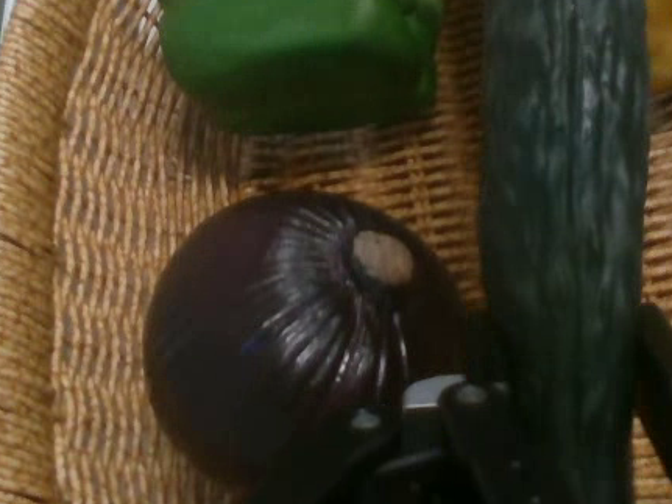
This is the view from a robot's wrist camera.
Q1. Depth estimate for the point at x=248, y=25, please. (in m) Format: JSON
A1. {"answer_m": 0.266}

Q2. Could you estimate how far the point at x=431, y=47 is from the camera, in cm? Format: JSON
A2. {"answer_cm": 27.9}

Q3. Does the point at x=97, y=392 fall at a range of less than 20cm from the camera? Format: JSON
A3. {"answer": false}

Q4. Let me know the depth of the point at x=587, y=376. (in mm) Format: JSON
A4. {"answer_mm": 159}

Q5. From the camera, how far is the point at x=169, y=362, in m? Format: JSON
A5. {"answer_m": 0.219}

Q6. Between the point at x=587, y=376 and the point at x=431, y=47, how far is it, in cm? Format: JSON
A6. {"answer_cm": 14.6}

